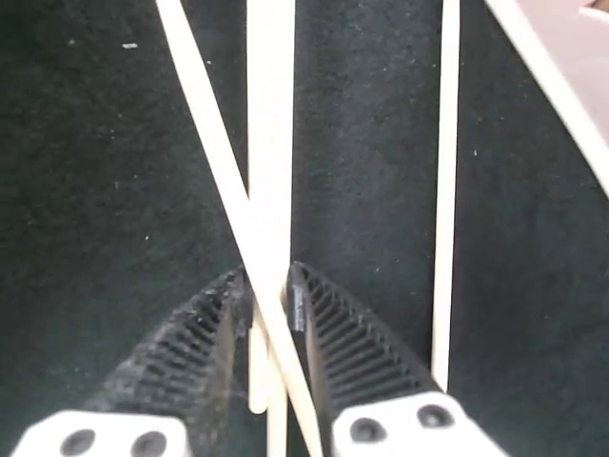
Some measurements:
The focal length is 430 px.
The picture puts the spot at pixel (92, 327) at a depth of 13.5 cm.
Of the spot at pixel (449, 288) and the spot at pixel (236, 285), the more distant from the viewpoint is the spot at pixel (449, 288).
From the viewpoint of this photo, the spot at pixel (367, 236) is 14.9 cm away.
